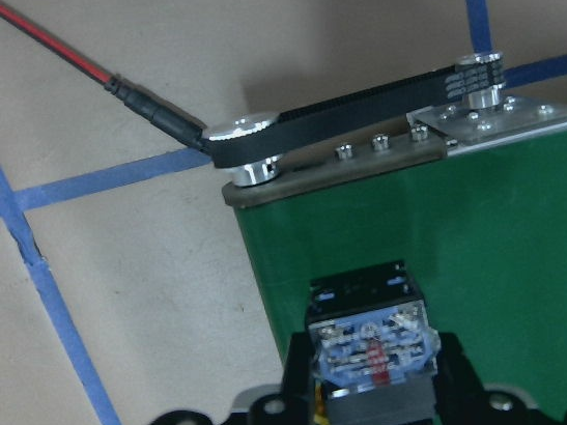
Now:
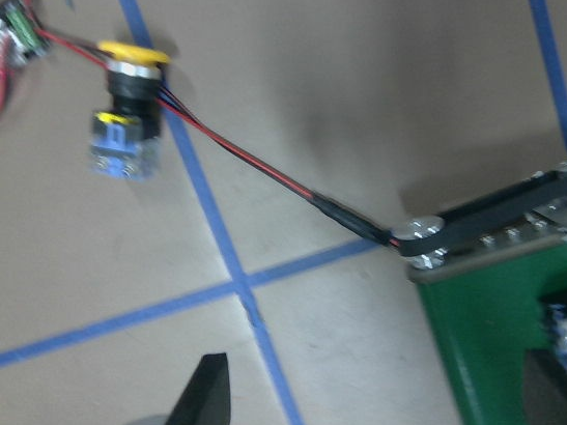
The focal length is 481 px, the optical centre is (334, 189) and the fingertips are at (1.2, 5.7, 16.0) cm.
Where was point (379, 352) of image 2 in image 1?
[211, 301]
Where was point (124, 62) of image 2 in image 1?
out of view
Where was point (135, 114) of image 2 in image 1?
out of view
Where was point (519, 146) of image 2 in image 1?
[410, 35]
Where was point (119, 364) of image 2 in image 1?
out of view
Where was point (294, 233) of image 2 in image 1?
[89, 136]
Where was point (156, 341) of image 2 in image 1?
out of view
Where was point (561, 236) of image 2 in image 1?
[446, 149]
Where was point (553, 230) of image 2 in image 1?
[435, 140]
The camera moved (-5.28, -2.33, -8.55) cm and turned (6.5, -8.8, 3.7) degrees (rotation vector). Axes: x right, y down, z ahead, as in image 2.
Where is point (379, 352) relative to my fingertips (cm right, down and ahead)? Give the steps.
Same point in image 1: (211, 301)
Lens distortion: small
Corrected for the turn = (211, 301) rotated by (-6.5, 8.8, -3.7) degrees = (294, 362)
Disparity in x = 294 - 379 = -85 px
Pixels from centre = 294 - 334 = -40 px
Depth = (focal length * move right - pixels from centre * move ahead) / disparity = (481 * (-5.28) - (-40) * (-8.55)) / (-85) = (-2539.68 - 342) / (-85) = -2881.68 / (-85) = 33.9 cm
Right of the camera = (x - centre x) * depth / focal length = (379 - 334) * 33.9 / 481 = 3.2 cm
Down from the camera = (y - centre y) * depth / focal length = (352 - 189) * 33.9 / 481 = 11.5 cm
Offset = (right, down, depth) - fingertips = (3.2, 11.5, 33.9) - (1.2, 5.7, 16.0) = (2.0, 5.8, 17.9) cm
Would the fingertips close on that exact spot? no
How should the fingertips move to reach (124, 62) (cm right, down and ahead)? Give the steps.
Same point in image 1: out of view, so can't triangulate
Estimated depth: about 27.2 cm
Right of the camera = (x - centre x) * depth / focal length = (124 - 334) * 27.2 / 481 = -11.9 cm
Down from the camera = (y - centre y) * depth / focal length = (62 - 189) * 27.2 / 481 = -7.2 cm
Offset = (right, down, depth) - fingertips = (-11.9, -7.2, 27.2) - (1.2, 5.7, 16.0) = (-13.1, -12.9, 11.2) cm
Would the fingertips close on that exact spot? no
